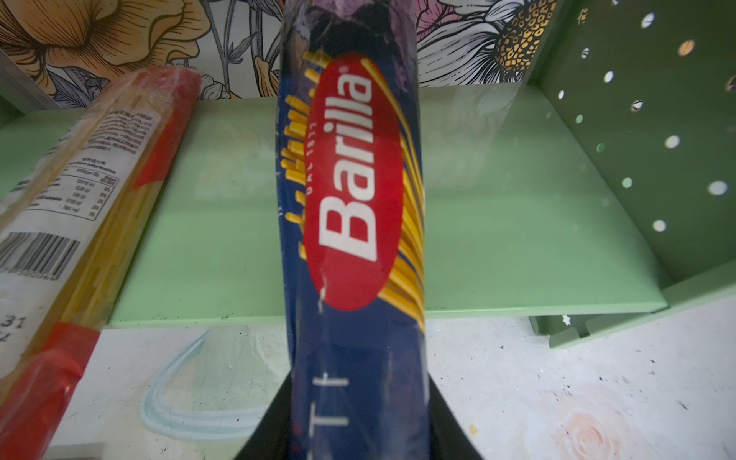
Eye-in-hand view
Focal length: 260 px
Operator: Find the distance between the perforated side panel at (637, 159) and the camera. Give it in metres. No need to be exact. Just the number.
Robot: 0.15
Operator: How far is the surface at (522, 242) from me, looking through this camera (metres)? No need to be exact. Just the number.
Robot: 0.15
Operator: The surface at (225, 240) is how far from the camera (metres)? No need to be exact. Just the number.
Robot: 0.16
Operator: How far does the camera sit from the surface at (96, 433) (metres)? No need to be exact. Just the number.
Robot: 0.22
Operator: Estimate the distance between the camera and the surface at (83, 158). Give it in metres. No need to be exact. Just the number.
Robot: 0.15
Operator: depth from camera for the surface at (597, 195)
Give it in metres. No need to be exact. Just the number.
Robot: 0.17
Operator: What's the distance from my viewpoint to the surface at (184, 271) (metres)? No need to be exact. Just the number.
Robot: 0.16
